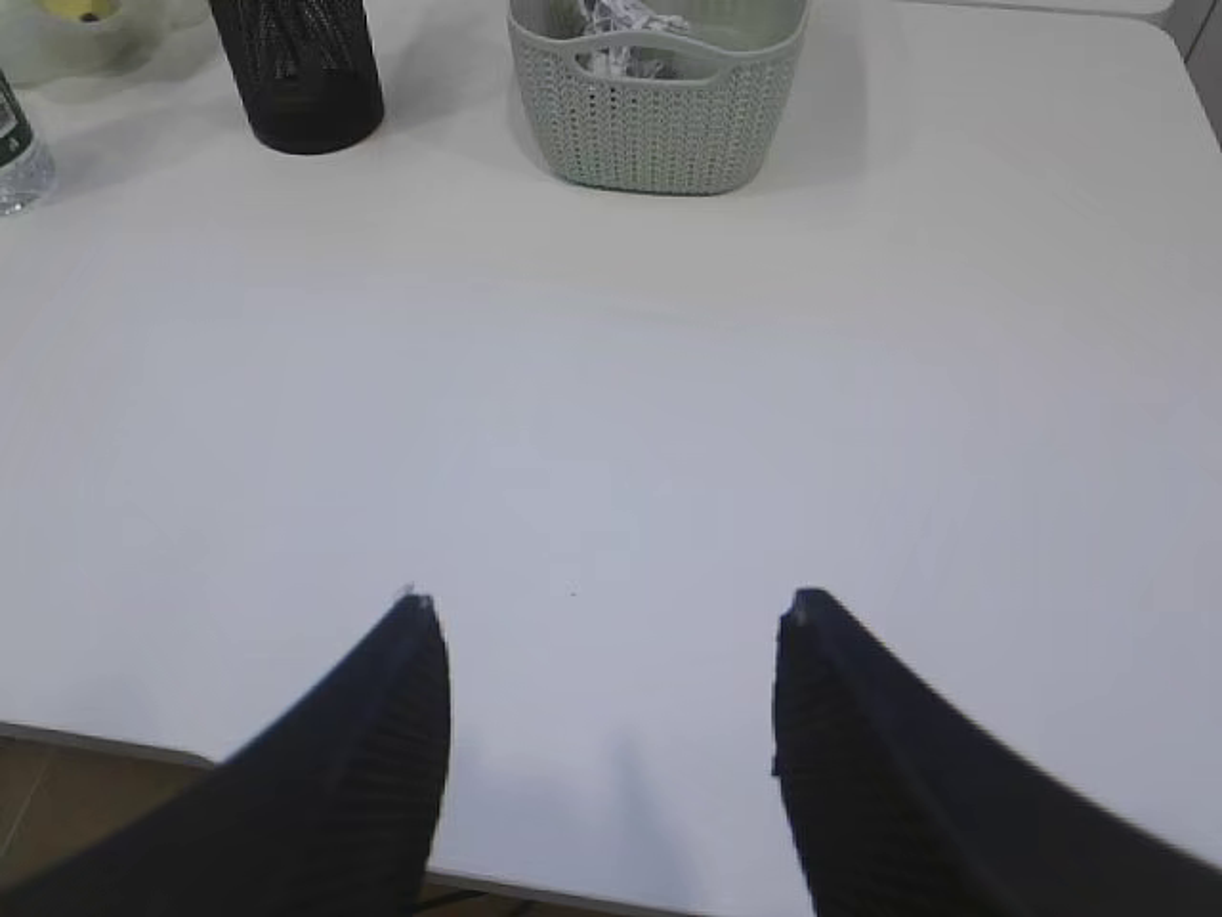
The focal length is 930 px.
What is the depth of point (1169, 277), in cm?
47.5
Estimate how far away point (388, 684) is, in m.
0.092
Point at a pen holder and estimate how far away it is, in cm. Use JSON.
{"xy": [296, 75], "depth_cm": 50.8}
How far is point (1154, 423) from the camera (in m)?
0.418
